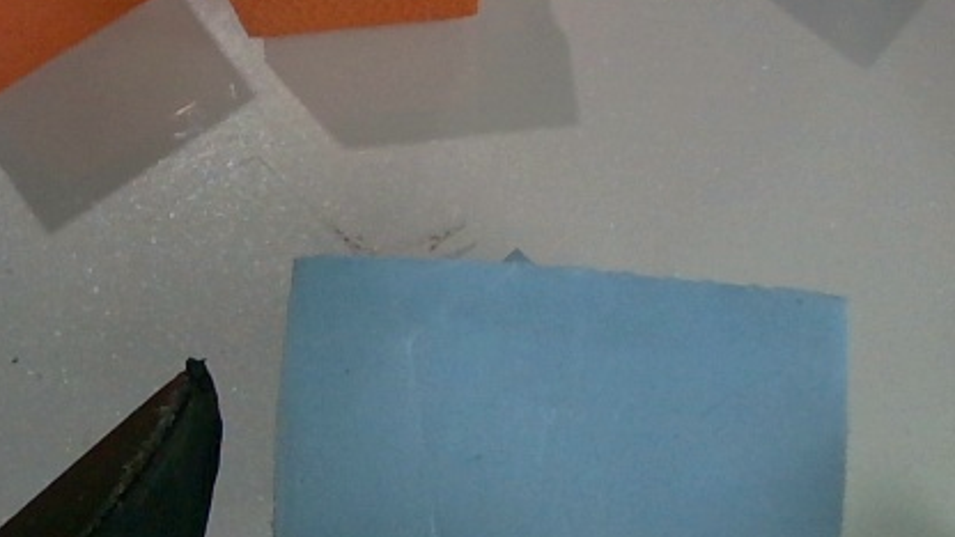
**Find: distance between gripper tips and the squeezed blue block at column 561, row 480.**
~1.6 cm.

